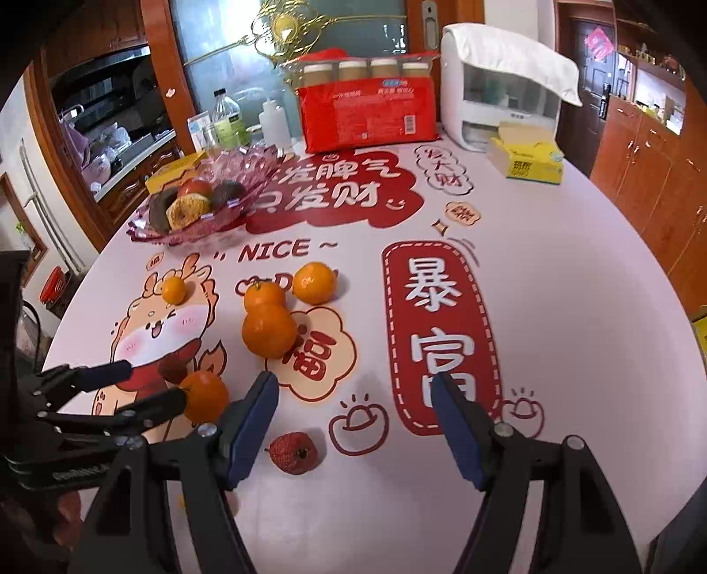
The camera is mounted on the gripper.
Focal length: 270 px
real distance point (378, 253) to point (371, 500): 23.8 cm
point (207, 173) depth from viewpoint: 41.5 cm
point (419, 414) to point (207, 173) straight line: 52.0 cm
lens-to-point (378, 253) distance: 29.2 cm
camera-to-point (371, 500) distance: 15.0 cm
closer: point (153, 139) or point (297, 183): point (297, 183)
